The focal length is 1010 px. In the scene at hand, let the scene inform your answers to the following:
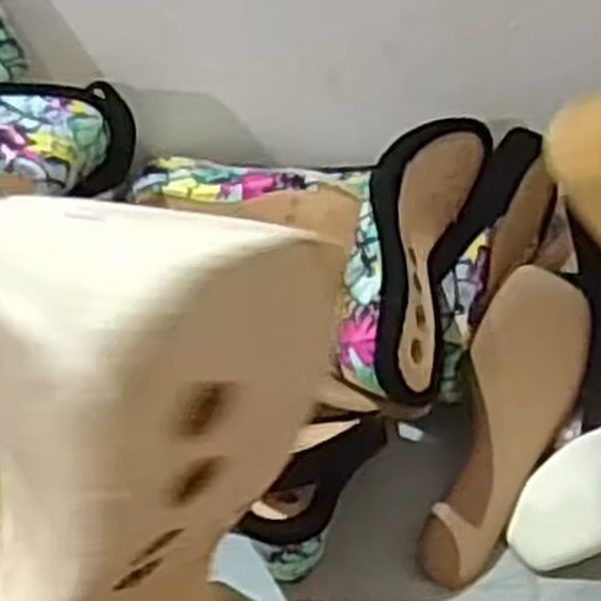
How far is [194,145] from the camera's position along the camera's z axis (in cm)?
84.6

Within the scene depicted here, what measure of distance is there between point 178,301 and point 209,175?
2.067 ft

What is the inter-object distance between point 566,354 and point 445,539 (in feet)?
0.52

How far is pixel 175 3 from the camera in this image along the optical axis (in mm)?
807

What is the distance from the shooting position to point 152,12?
0.81m

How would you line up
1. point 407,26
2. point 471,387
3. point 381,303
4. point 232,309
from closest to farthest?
point 232,309
point 381,303
point 471,387
point 407,26

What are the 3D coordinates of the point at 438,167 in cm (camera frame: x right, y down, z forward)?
(10.4, -9.9, 76.5)

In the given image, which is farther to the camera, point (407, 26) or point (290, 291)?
point (407, 26)

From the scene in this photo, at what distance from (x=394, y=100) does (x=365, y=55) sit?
4.2 cm

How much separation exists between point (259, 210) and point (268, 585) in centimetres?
27.5

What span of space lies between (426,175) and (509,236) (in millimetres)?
77

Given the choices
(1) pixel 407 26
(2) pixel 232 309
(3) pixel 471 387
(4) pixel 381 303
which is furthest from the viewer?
(1) pixel 407 26

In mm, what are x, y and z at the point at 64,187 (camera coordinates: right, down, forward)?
(-152, -72, 681)

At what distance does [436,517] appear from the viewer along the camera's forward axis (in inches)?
27.85

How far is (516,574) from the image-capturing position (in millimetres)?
698

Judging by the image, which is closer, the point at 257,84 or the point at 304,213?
the point at 304,213

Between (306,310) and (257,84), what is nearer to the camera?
(306,310)

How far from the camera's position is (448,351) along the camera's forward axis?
2.445ft

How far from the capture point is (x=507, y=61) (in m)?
0.84

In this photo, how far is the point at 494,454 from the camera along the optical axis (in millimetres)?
724

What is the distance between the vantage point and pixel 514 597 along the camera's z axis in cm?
68.2

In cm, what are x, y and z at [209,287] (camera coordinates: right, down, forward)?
(-1.5, -0.2, 17.5)

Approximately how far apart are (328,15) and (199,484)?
2.180 feet
